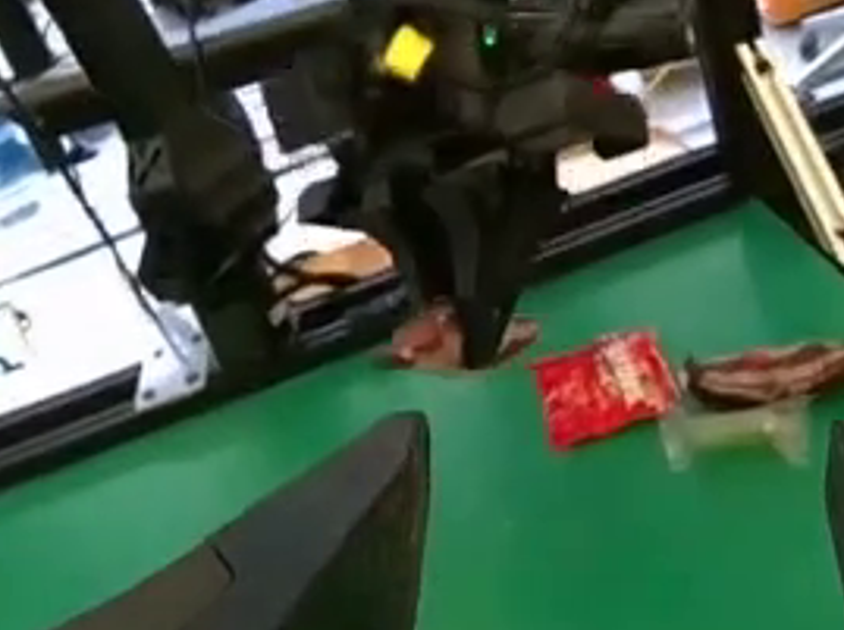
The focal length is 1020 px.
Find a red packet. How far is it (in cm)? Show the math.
Location: (607, 390)
Edge pixels: (544, 408), (665, 365)
Size in pixels = √((665 − 544)² + (408 − 365)²) = 128 px
Real size ≈ 7.0 cm
Depth = focal length × real size / size in pixels = 1020 × 7.0 / 128 = 55.8 cm
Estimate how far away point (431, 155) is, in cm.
42.8
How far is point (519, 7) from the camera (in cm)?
41.9
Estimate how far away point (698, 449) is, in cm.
50.0
